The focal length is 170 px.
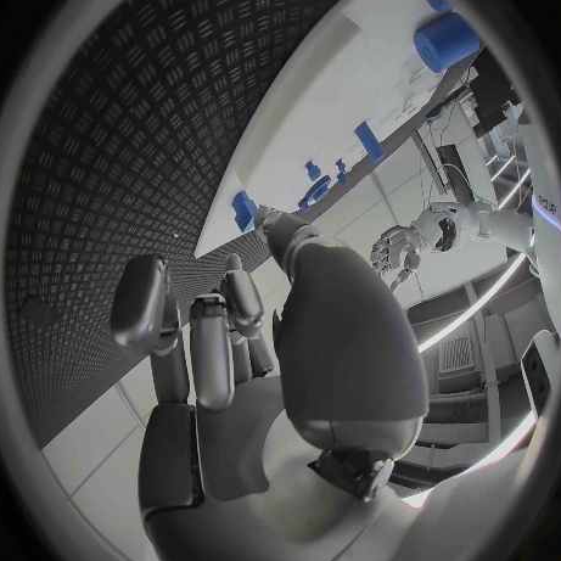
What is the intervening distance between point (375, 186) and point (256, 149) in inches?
63.03

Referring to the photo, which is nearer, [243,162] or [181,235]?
[243,162]

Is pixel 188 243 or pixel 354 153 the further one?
pixel 354 153

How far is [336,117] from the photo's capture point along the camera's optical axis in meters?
0.097

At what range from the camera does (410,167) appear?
3.230 feet

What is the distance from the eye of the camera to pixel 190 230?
5.35 inches

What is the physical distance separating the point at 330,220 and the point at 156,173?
180.3 cm

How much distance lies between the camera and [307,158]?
0.475ft

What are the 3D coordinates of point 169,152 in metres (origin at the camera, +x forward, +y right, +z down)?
(0.061, -0.054, -0.051)

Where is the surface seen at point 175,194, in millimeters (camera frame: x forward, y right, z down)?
(87, -67, -44)

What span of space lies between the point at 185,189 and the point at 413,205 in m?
1.672

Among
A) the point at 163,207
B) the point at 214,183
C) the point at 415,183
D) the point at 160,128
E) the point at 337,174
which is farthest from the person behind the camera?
the point at 415,183

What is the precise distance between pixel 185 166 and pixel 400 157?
159.2cm

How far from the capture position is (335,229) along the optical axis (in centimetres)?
171.3

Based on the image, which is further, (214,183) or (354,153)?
(354,153)

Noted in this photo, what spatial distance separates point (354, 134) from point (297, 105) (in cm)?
12.7

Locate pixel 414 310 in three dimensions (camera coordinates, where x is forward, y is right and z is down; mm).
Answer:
(2898, 2938, 531)

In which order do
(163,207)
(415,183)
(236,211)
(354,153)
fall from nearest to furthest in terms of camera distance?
(163,207), (236,211), (354,153), (415,183)

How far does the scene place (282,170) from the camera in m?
0.137

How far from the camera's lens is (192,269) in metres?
0.218

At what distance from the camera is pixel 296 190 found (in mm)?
223

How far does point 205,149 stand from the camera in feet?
0.253

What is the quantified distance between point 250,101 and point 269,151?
0.030 meters
